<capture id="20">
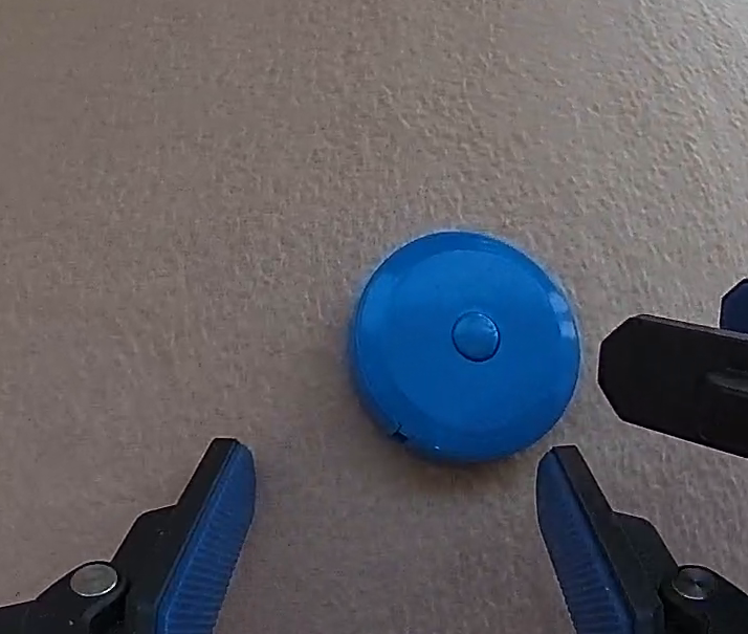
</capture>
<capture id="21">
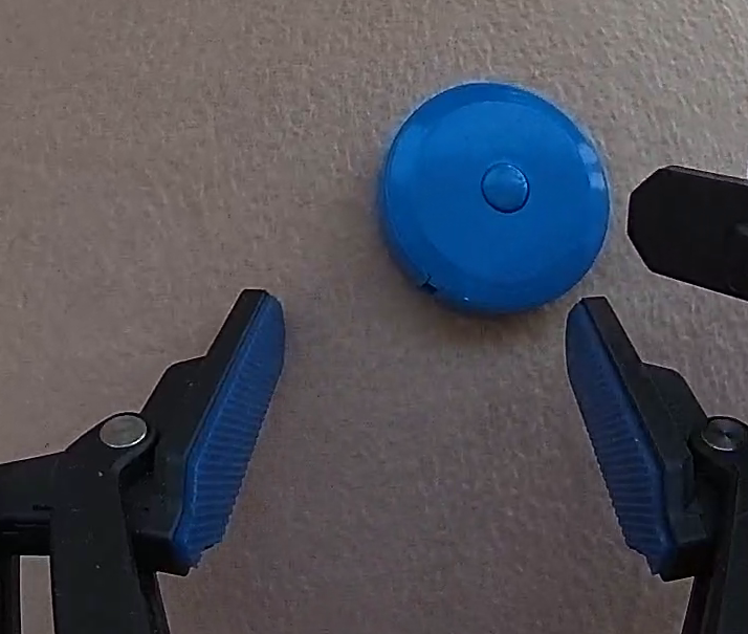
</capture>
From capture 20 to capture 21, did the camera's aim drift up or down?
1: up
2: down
2
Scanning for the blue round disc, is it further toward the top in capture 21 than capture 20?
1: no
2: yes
2
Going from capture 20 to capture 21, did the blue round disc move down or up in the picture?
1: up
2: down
1
